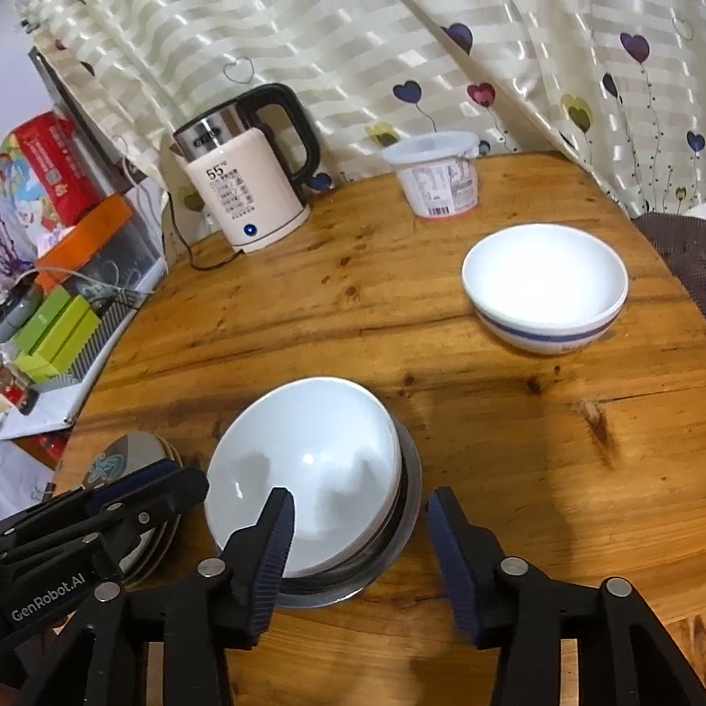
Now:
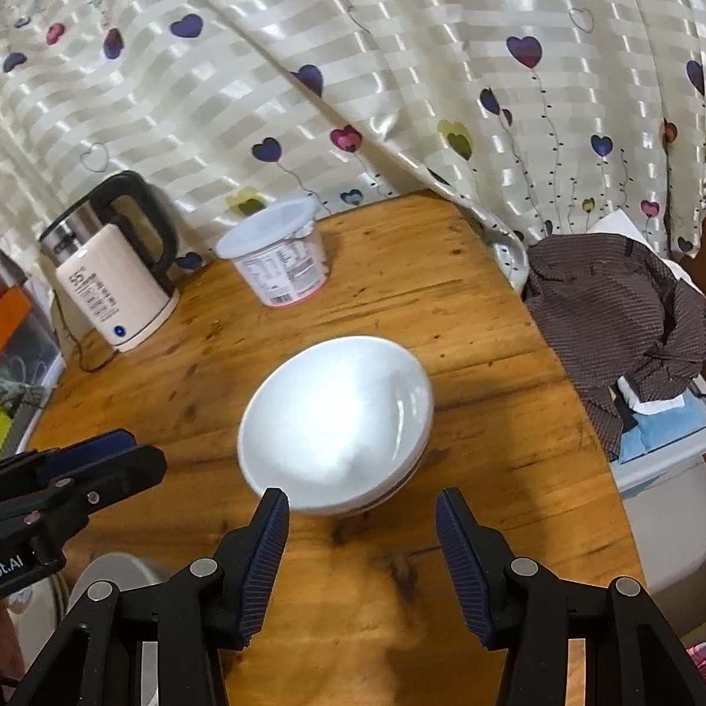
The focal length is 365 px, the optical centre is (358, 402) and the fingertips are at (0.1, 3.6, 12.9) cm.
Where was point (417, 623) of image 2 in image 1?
[611, 461]
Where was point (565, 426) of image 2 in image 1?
[694, 329]
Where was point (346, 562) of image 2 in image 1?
[542, 408]
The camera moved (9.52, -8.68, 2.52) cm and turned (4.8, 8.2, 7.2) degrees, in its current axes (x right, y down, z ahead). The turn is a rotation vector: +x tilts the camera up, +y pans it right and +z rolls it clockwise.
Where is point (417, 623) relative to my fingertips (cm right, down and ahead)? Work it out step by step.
In image 1: (611, 461)
Lens distortion: too large to triangulate
Estimated depth ≈ 16.8 cm
Right of the camera ≈ 3.2 cm
Down from the camera ≈ 11.9 cm
From the fingertips = (right, down, depth) − fingertips = (3.2, 11.9, 16.8) − (0.1, 3.6, 12.9) = (3.1, 8.3, 3.9) cm
Is that point where the fingertips would close? no
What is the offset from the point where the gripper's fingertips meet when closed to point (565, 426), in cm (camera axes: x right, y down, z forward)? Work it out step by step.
In image 1: (694, 329)
Lens distortion: too large to triangulate
Estimated depth ≈ 20.8 cm
Right of the camera ≈ 13.4 cm
Down from the camera ≈ 1.6 cm
From the fingertips = (right, down, depth) − fingertips = (13.4, 1.6, 20.8) − (0.1, 3.6, 12.9) = (13.3, -2.0, 7.9) cm
Is that point where the fingertips would close? no
